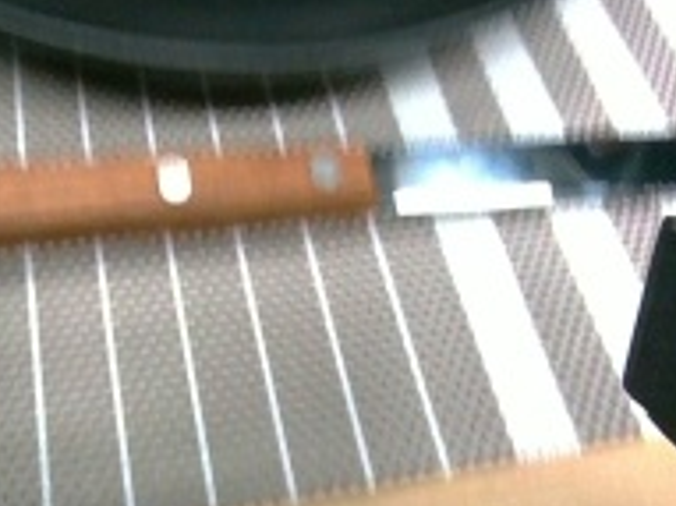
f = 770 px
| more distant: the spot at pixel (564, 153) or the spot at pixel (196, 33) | The spot at pixel (564, 153) |
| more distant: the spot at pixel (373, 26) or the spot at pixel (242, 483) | The spot at pixel (373, 26) |
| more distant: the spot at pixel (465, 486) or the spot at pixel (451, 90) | The spot at pixel (451, 90) |
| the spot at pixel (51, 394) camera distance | 0.12 m |
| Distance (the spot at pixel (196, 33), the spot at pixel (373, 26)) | 0.03 m |
